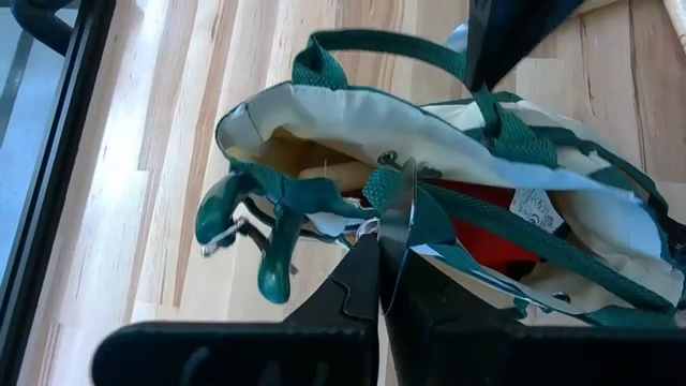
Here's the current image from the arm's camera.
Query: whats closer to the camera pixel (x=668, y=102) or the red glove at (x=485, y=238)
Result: the red glove at (x=485, y=238)
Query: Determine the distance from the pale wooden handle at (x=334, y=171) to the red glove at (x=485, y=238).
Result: 72 mm
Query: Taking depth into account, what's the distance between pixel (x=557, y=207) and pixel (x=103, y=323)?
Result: 355 mm
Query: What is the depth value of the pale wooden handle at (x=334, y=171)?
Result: 138 mm
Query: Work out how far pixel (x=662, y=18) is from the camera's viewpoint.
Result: 285 mm
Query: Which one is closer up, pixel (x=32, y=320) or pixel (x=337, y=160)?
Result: pixel (x=337, y=160)
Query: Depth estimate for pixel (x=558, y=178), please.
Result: 143 mm
